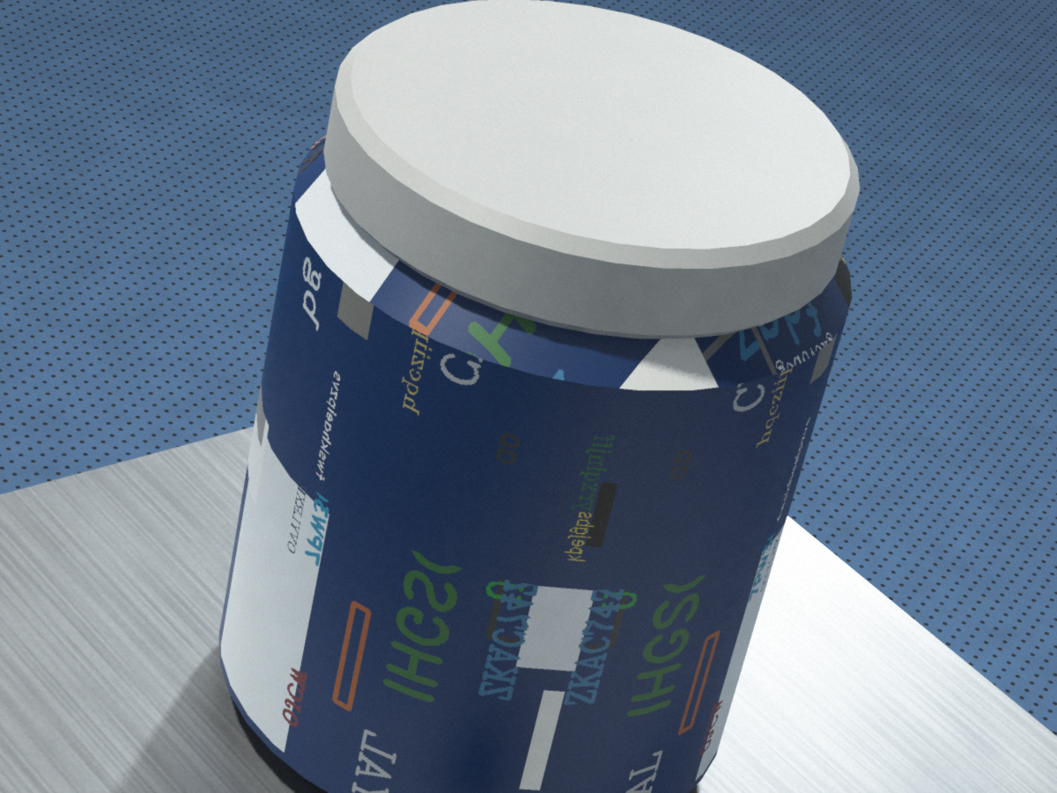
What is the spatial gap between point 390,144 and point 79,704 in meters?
0.117

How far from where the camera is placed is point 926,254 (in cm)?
341.4

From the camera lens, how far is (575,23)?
17.39 inches

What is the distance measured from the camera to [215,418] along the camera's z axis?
9.270ft

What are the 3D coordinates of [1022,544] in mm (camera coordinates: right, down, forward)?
(514, 154, 2918)

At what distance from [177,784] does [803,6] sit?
3.603 meters

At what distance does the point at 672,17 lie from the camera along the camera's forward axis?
3851 mm

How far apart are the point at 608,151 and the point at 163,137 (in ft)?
9.610

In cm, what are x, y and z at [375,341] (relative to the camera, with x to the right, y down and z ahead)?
(-2.2, -0.8, 40.0)

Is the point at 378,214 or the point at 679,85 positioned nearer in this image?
the point at 378,214

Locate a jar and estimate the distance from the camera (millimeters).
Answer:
(532, 403), 393 millimeters

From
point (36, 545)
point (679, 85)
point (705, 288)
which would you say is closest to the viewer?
point (705, 288)

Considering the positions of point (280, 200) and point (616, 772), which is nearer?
point (616, 772)

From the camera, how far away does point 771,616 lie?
0.512 meters

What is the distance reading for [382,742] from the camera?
430 millimetres

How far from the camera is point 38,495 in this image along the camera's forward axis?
0.500m

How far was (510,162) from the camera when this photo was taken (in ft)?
1.308

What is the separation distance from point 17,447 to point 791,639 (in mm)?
2278
